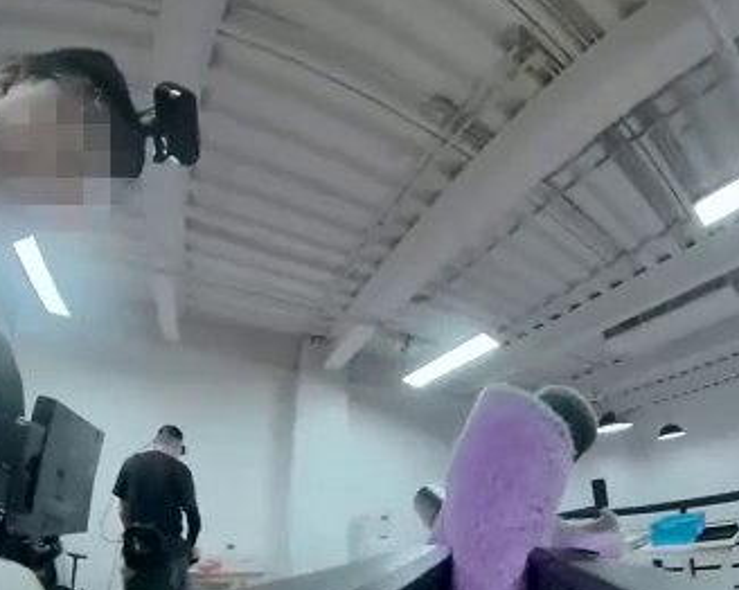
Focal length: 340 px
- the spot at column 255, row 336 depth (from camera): 12.6 feet.
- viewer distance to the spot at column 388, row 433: 12.6 feet.
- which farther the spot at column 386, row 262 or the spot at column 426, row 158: The spot at column 386, row 262.
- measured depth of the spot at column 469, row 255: 8.5 feet.
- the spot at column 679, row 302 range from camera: 7.2 feet.
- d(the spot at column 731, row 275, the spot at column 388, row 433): 13.0 feet.
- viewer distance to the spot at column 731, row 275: 6.1 feet.
